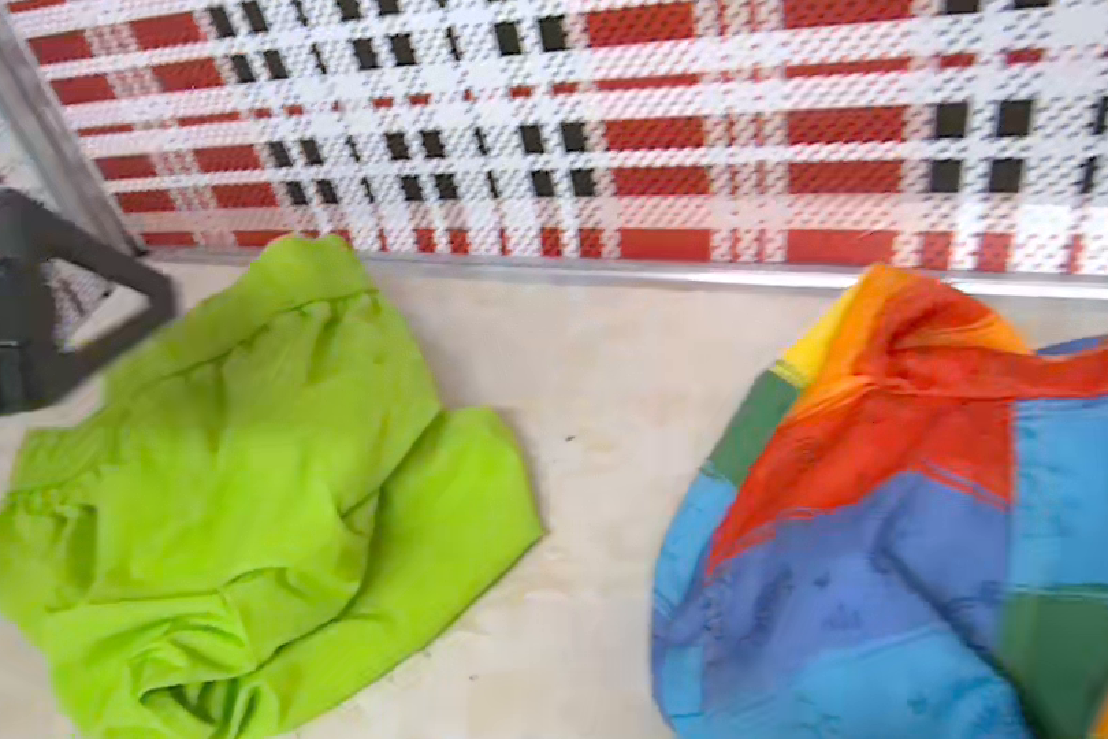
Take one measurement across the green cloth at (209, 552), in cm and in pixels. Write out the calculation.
Physical size ~ 24.3 cm
Edges: (52, 676), (431, 378)
Size in pixels = sqrt((431 - 52)**2 + (676 - 378)**2) = 482 px
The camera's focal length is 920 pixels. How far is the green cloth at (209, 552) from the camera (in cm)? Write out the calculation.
Distance = focal length * physical size / size in pixels = 920 * 24.3 / 482 = 46.4 cm
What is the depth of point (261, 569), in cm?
44.5
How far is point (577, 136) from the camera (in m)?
0.621
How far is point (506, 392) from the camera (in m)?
0.576
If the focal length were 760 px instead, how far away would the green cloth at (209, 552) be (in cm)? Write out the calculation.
Distance = focal length * physical size / size in pixels = 760 * 24.3 / 482 = 38.3 cm
